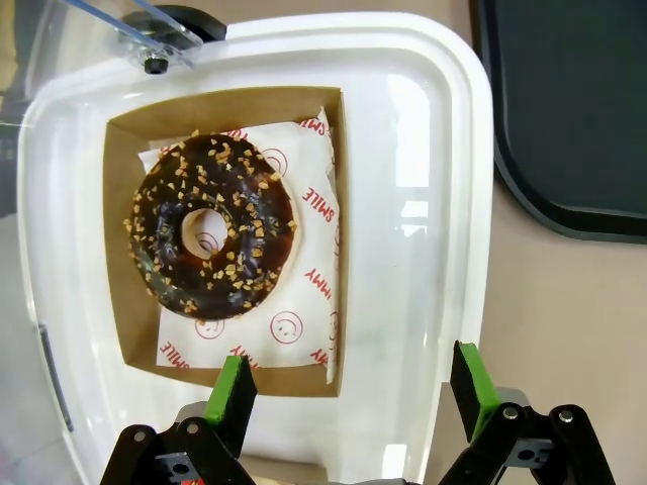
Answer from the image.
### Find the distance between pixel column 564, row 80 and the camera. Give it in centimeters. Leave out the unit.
15.6

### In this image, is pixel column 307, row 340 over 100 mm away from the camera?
yep

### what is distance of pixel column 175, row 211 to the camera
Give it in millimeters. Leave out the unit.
167

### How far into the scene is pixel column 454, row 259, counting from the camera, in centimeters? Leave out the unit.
16.6

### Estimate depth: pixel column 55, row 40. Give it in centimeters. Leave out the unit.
20.8

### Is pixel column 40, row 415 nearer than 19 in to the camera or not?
yep

